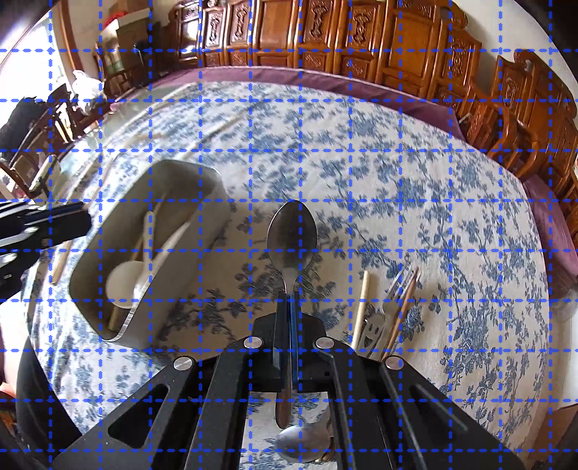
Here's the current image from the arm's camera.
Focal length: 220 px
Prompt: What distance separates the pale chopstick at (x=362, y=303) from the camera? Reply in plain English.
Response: The pale chopstick at (x=362, y=303) sits about 197 mm away.

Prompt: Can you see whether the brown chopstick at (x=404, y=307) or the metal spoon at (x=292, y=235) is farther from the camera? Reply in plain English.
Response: I think the brown chopstick.

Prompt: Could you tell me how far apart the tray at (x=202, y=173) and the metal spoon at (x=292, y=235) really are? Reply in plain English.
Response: Close to 169 mm.

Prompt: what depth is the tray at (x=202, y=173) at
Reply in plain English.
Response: Around 237 mm.

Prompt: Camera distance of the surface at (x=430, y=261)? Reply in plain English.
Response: 220 mm, roughly.

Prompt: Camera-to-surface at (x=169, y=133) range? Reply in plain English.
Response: That's 376 mm.

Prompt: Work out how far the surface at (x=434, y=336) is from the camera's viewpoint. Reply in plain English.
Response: It's 177 mm away.

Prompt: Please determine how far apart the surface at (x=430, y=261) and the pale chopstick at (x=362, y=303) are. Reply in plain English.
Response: Straight line: 105 mm.

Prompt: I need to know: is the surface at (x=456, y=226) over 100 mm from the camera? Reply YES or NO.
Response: YES

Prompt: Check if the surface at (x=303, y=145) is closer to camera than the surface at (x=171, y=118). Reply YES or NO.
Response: YES

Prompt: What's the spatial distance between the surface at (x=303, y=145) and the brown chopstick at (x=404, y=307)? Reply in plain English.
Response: Roughly 271 mm in a straight line.

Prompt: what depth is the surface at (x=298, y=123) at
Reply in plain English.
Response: Roughly 365 mm.

